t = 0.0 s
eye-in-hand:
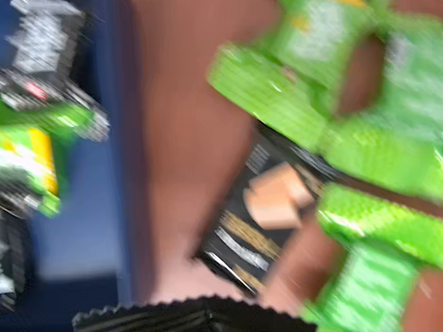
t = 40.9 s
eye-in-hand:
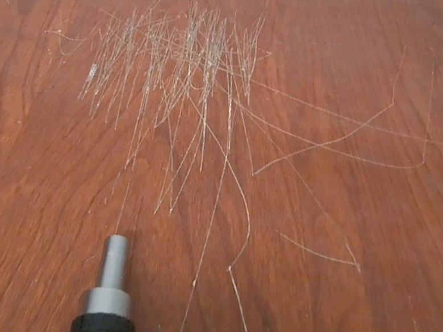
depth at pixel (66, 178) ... 187 millimeters
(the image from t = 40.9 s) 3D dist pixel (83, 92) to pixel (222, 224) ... 112 millimeters
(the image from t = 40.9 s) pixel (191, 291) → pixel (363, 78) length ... 195 millimeters
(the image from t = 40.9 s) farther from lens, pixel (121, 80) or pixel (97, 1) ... Pixel (97, 1)
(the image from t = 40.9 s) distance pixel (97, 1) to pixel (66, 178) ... 154 millimeters
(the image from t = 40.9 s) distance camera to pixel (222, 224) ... 187 millimeters
